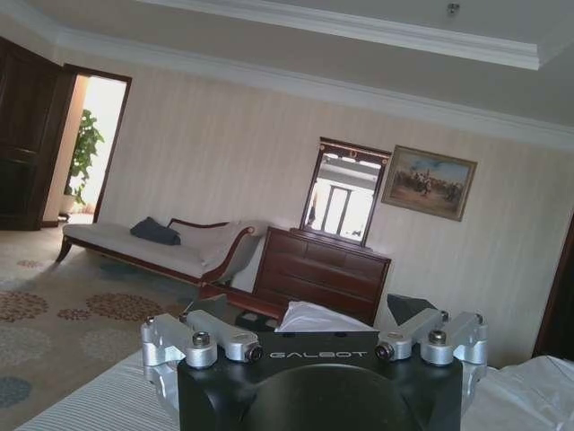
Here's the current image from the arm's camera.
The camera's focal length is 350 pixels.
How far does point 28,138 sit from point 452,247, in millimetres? About 4681 millimetres.
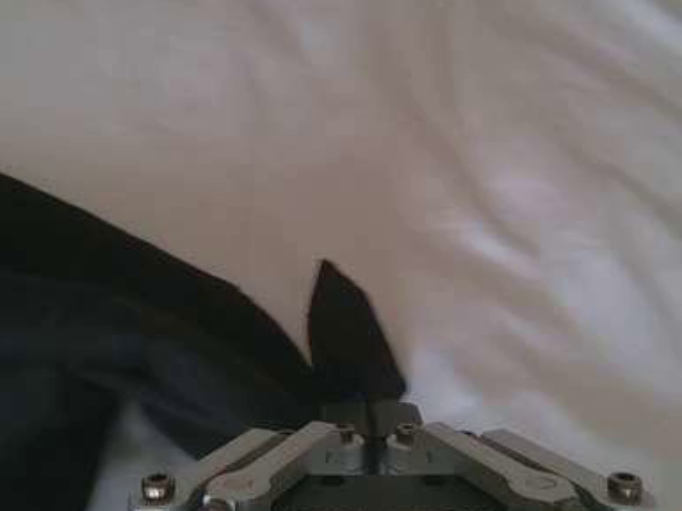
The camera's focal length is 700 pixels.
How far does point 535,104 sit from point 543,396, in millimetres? About 189 millimetres.
